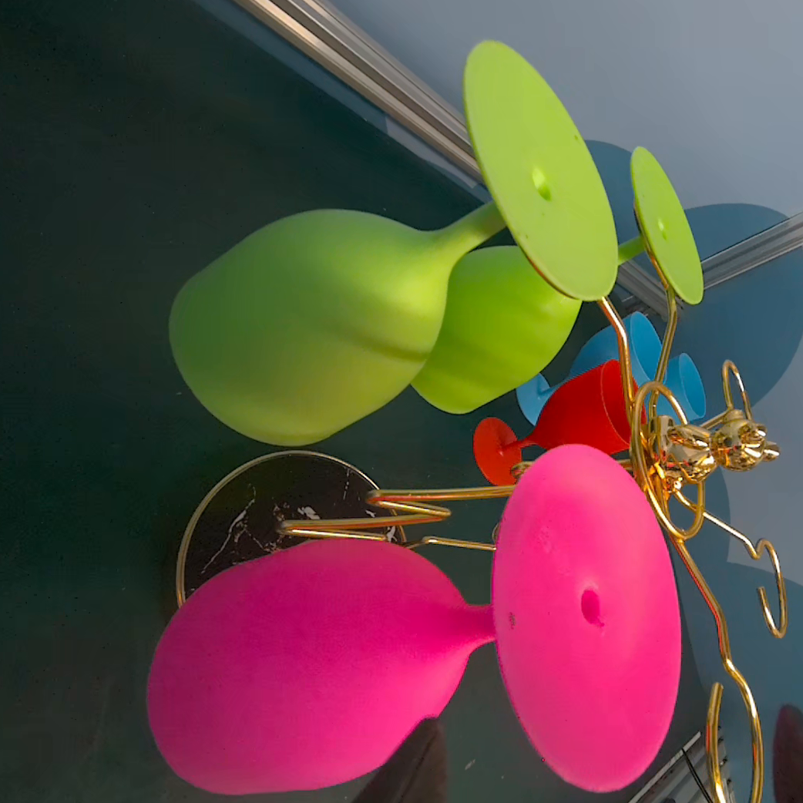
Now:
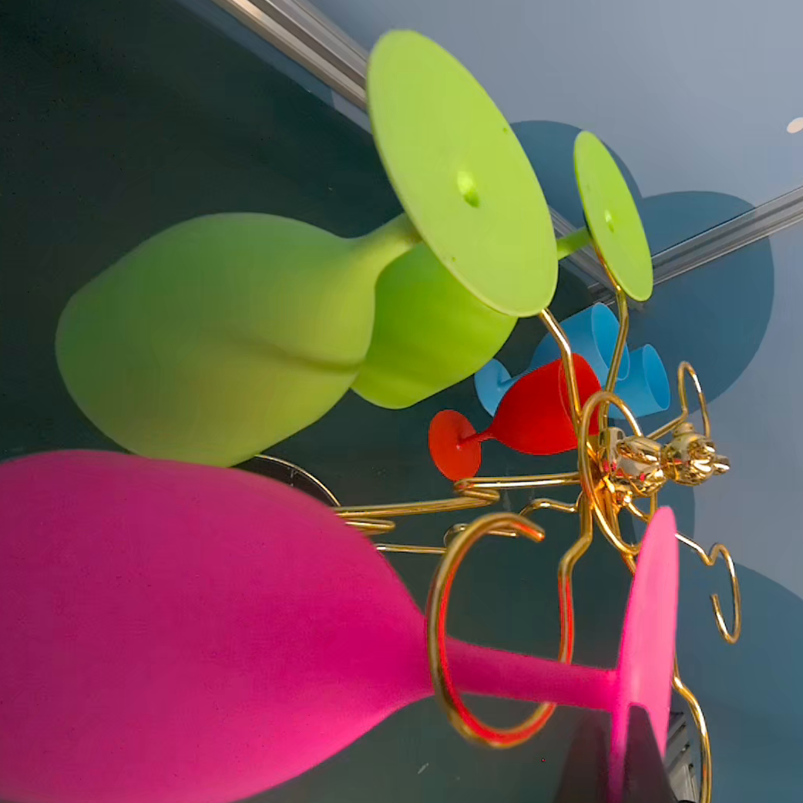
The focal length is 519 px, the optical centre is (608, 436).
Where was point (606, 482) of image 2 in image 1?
[657, 469]
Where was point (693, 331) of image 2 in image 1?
[729, 340]
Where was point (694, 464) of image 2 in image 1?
[745, 449]
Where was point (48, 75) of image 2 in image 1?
[152, 114]
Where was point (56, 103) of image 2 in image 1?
[158, 138]
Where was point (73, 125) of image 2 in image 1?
[172, 157]
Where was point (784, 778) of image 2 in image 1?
out of view
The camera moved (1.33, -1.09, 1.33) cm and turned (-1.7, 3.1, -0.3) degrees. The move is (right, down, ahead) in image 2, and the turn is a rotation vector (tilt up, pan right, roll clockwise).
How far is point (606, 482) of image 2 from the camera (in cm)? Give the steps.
Match in image 1: (657, 469)
Lens distortion: small
Without the rotation = (657, 469) rotated by (1.7, -3.1, 0.3) degrees = (629, 454)
Shift in y = 454 − 482 = -28 px
Pixels from centre = 454 − 436 = 18 px
Depth = (focal length × move down − pixels from centre × move ahead) ÷ shift = (519 × (-1.09) − 18 × 1.33) ÷ (-28) = (-565.71 − 23.94) ÷ (-28) = -589.65 ÷ (-28) = 21.1 cm
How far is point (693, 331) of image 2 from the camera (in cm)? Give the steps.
Match in image 1: (729, 340)
Lens distortion: small
Without the rotation = (729, 340) rotated by (1.7, -3.1, 0.3) degrees = (701, 326)
Shift in x = 701 − 693 = 8 px, too small to triangulate
Estimated depth ≈ 93.2 cm
